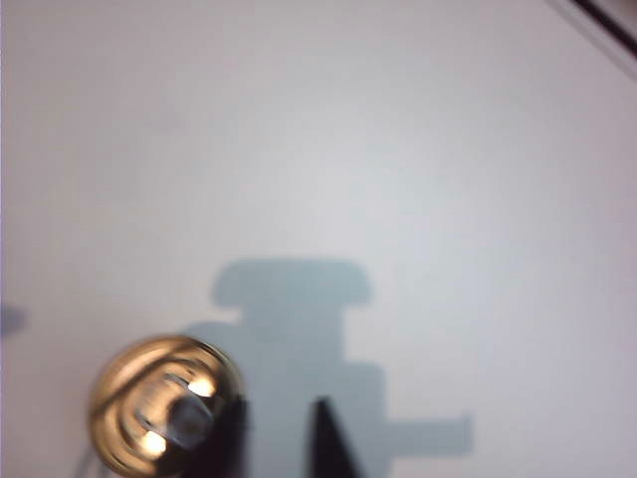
[request] Any idea how far point (565, 169) is from point (539, 26)?
Options: 5cm | 11cm
[reply] 11cm
[request] Please report the distance between the lens and point (620, 29).
Options: 32cm | 55cm
[reply] 32cm
[request] From where this photo was taken, how far away is point (566, 402)?
Options: 55cm | 26cm | 12cm | 119cm
[reply] 26cm
